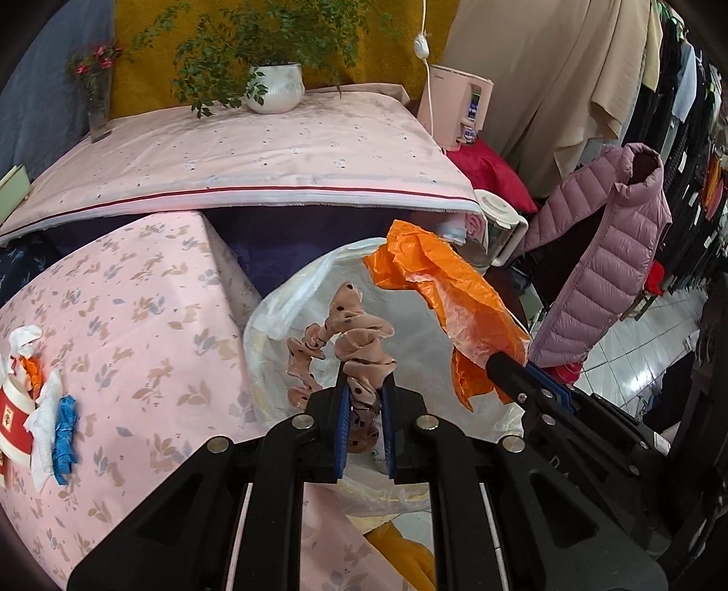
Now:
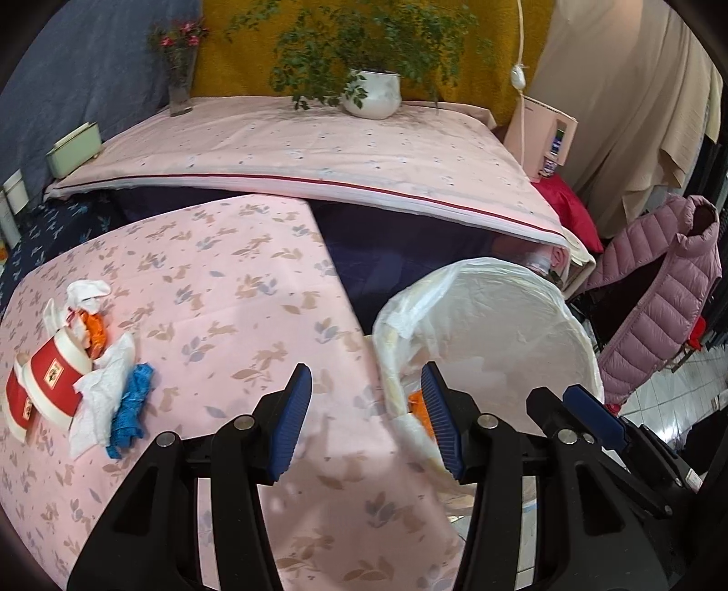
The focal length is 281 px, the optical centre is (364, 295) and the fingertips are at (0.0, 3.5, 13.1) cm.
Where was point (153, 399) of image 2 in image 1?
[80, 427]
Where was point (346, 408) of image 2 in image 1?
[224, 417]
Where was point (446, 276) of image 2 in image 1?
[320, 266]
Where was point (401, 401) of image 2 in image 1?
[267, 407]
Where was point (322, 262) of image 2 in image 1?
[206, 273]
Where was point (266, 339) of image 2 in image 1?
[156, 358]
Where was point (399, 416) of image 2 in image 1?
[266, 422]
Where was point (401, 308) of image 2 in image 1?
[269, 309]
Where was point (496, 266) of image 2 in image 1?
[378, 246]
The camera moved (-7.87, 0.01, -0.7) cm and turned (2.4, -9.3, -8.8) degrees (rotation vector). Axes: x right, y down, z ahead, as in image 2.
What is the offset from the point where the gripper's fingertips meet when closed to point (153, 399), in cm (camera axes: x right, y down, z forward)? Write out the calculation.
Match in image 1: (80, 427)
Lens distortion: too large to triangulate
Estimated depth: about 18.0 cm
Right of the camera: about -18.4 cm
Down from the camera: about 9.1 cm
From the fingertips = (right, down, depth) - fingertips = (-18.4, 9.1, 18.0) - (0.0, 3.5, 13.1) = (-18.4, 5.6, 4.9) cm
Between the fingers? no
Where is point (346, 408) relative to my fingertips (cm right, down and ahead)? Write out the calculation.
Match in image 1: (224, 417)
Lens distortion: too large to triangulate
Estimated depth: about 20.2 cm
Right of the camera: about -1.4 cm
Down from the camera: about 8.7 cm
From the fingertips = (right, down, depth) - fingertips = (-1.4, 8.7, 20.2) - (0.0, 3.5, 13.1) = (-1.4, 5.2, 7.1) cm
Between the fingers? no
